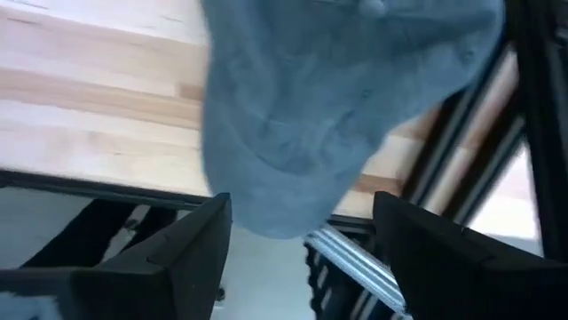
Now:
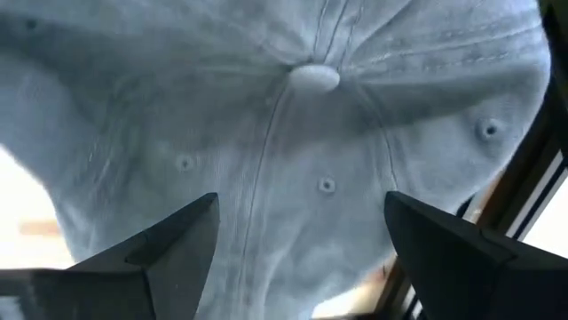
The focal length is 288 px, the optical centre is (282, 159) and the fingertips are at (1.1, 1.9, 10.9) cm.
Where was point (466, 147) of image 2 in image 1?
[455, 63]
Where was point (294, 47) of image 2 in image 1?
out of view
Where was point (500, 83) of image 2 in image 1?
[476, 22]
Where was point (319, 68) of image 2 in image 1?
[376, 1]
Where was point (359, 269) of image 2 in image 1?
[381, 137]
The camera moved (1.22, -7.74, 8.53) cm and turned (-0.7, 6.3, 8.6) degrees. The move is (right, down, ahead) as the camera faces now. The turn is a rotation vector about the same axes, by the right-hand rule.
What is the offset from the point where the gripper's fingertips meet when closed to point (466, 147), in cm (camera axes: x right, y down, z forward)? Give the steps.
Match in image 1: (455, 63)
Lens distortion: small
With the camera's turn undone = (455, 63) rotated by (0.7, -6.3, -8.6) degrees = (400, 43)
Disparity in y = 43 - 147 = -104 px
Pixels from centre = 43 - 159 = -116 px
Depth = (focal length * move down - pixels from centre * move ahead) / disparity = (288 * (-7.74) - (-116) * 8.53) / (-104) = (-2229.12 - (-989.48)) / (-104) = -1239.64 / (-104) = 11.9 cm
Right of the camera = (x - centre x) * depth / focal length = (466 - 282) * 11.9 / 288 = 7.6 cm
Down from the camera = (y - centre y) * depth / focal length = (147 - 159) * 11.9 / 288 = -0.5 cm
Offset = (right, down, depth) - fingertips = (7.6, -0.5, 11.9) - (1.1, 1.9, 10.9) = (6.5, -2.4, 1.0) cm
Between the fingers? no
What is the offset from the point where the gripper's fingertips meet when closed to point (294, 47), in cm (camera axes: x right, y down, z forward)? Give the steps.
Match in image 1: out of view, so can't triangulate
Depth by eye ≈ 10.3 cm
Right of the camera = (x - centre x) * depth / focal length = (294 - 282) * 10.3 / 288 = 0.4 cm
Down from the camera = (y - centre y) * depth / focal length = (47 - 159) * 10.3 / 288 = -4.0 cm
Offset = (right, down, depth) - fingertips = (0.4, -4.0, 10.3) - (1.1, 1.9, 10.9) = (-0.7, -5.9, -0.6) cm
Between the fingers? no
